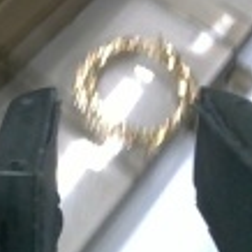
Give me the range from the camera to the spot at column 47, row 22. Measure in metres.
Around 0.194m
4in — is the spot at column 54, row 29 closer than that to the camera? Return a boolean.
False
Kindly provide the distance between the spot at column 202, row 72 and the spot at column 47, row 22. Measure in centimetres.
Around 6.4cm
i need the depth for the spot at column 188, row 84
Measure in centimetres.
Around 19.9cm
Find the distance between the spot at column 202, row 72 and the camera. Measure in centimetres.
Around 20.2cm
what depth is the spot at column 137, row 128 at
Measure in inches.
Around 7.4in
